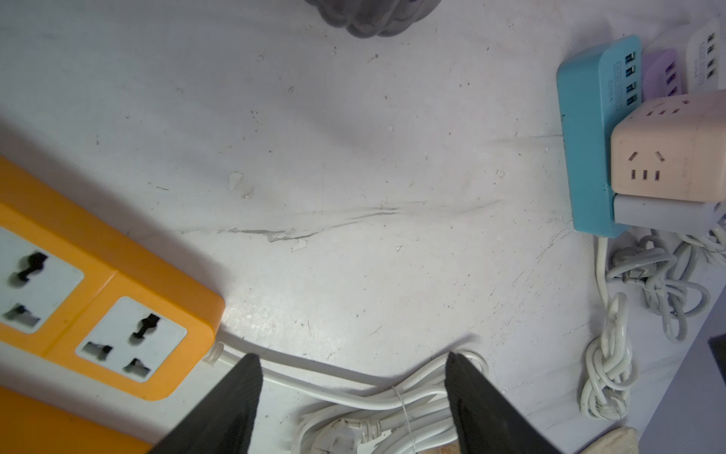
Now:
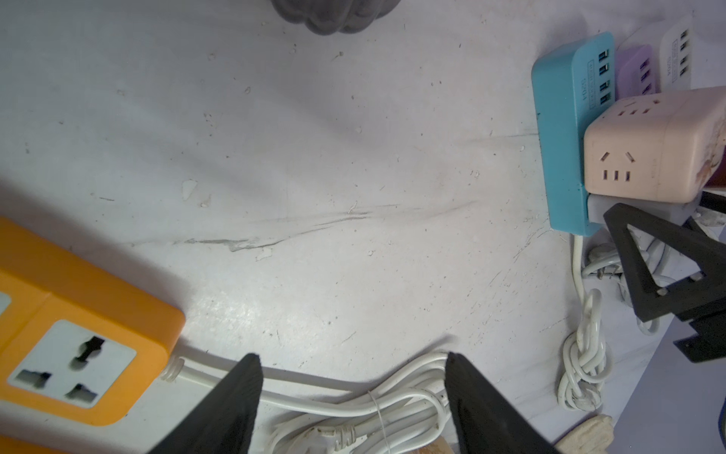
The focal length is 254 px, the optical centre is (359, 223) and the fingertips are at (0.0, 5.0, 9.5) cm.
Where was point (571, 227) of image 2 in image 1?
[596, 229]
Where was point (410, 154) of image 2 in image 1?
[438, 152]
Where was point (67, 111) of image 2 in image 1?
[134, 107]
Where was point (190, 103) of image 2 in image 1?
[239, 100]
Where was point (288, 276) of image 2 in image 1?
[320, 267]
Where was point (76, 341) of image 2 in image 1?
[136, 317]
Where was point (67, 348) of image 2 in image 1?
[128, 324]
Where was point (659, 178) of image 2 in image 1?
[690, 177]
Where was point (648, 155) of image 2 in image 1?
[679, 154]
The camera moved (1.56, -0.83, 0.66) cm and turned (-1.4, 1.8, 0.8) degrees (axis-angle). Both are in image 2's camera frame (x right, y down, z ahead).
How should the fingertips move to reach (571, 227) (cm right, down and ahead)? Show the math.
In image 1: (596, 229)
Lens distortion: small
Without the rotation = (596, 229) rotated by (1.4, -1.8, -0.8) degrees = (581, 220)
Shift in x = 581 - 571 = 10 px
Pixels from centre = 581 - 359 = 222 px
Depth = (focal length × move right - pixels from centre × move ahead) / shift = (254 × 1.56 - 222 × 0.66) / 10 = (396.24 - 146.52) / 10 = 249.72 / 10 = 25.0 cm
Right of the camera = (x - centre x) × depth / focal length = (571 - 359) × 25.0 / 254 = 20.9 cm
Down from the camera = (y - centre y) × depth / focal length = (227 - 223) × 25.0 / 254 = 0.4 cm
From the fingertips = (right, down, depth) - fingertips = (20.9, 0.4, 25.0) - (0.0, 5.0, 9.5) = (20.9, -4.6, 15.5) cm
Between the fingers? no
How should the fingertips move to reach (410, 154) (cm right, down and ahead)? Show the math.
In image 1: (438, 152)
Lens distortion: small
Without the rotation = (438, 152) rotated by (1.4, -1.8, -0.8) degrees = (429, 145)
Shift in x = 429 - 410 = 19 px
Pixels from centre = 429 - 359 = 70 px
Depth = (focal length × move right - pixels from centre × move ahead) / shift = (254 × 1.56 - 70 × 0.66) / 19 = (396.24 - 46.2) / 19 = 350.04 / 19 = 18.4 cm
Right of the camera ≈ 3.7 cm
Down from the camera ≈ -4.7 cm
From the fingertips = (right, down, depth) - fingertips = (3.7, -4.7, 18.4) - (0.0, 5.0, 9.5) = (3.7, -9.7, 8.9) cm
Between the fingers? no
